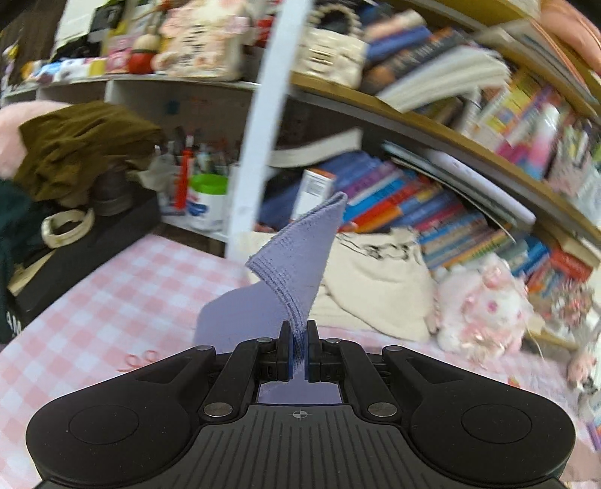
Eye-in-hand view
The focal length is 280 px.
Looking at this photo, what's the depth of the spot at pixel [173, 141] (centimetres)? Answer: ~61.5 cm
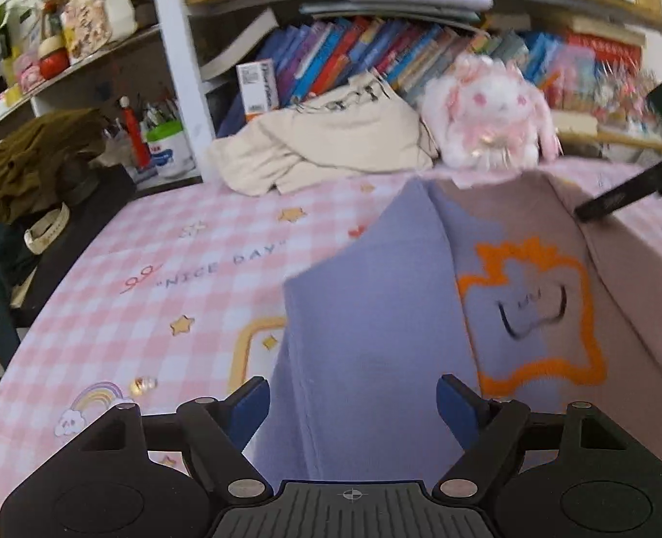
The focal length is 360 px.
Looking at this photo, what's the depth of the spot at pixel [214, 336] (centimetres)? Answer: ~30.3 cm
